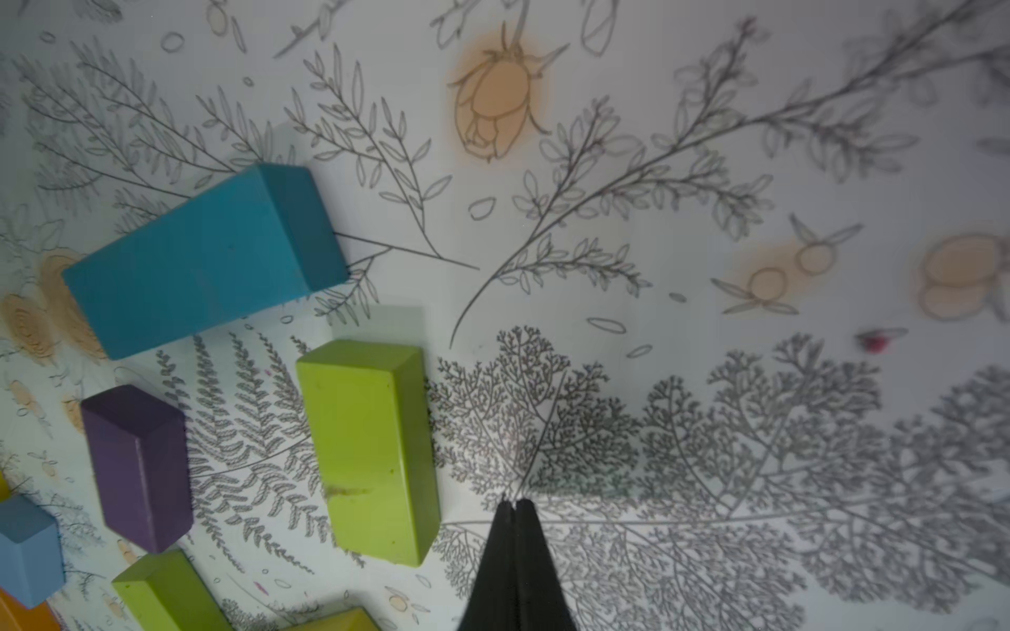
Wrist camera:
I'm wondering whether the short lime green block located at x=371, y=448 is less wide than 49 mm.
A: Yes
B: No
A
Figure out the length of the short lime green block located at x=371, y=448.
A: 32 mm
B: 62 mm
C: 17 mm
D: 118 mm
B
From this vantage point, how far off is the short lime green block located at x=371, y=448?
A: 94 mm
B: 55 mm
A
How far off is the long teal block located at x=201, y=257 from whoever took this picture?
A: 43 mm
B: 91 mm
B
